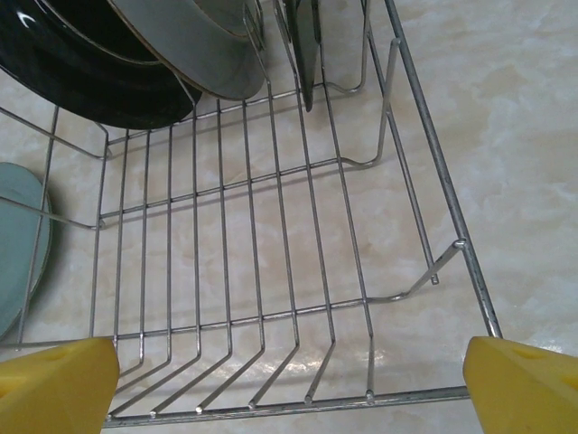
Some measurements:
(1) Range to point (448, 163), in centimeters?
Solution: 28.1 centimeters.
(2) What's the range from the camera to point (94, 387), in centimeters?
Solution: 8.1 centimeters.
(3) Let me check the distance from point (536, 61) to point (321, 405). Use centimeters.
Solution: 31.4 centimeters.
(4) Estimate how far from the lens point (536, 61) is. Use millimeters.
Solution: 287 millimeters.
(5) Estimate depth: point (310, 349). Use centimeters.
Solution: 26.6 centimeters.
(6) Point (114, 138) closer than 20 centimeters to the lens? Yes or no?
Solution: No.
